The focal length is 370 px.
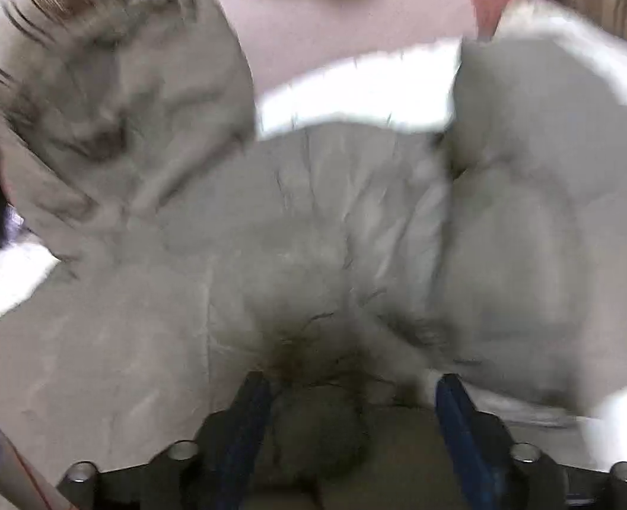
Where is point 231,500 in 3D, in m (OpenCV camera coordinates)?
(-0.019, 0.053, 0.065)

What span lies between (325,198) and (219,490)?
0.188m

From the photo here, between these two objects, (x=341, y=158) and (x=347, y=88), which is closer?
(x=341, y=158)

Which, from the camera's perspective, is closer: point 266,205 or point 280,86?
point 266,205

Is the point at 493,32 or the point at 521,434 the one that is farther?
the point at 493,32

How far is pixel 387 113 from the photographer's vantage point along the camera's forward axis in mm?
298

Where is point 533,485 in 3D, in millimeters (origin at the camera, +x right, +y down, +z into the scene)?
(43, 46, 53)

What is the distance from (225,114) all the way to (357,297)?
0.630ft

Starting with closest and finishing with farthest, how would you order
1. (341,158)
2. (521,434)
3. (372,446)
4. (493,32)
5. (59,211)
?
(521,434), (372,446), (341,158), (59,211), (493,32)

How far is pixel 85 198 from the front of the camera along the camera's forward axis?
11.29 inches

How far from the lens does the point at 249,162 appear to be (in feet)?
0.915

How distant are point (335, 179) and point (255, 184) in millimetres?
62

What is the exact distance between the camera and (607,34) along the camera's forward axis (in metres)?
0.272

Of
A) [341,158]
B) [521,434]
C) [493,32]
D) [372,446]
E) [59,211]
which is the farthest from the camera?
[493,32]

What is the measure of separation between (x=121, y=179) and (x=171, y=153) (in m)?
0.059

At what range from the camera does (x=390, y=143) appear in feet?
0.760

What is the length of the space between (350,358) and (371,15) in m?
0.339

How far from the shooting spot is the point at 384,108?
304mm

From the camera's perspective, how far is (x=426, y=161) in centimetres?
21.0

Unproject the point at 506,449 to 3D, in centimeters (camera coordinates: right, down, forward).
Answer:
(4.4, 4.4, 6.6)

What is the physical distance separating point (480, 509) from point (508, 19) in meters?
0.462

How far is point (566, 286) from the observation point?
0.334 feet

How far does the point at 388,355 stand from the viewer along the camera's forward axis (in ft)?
0.533
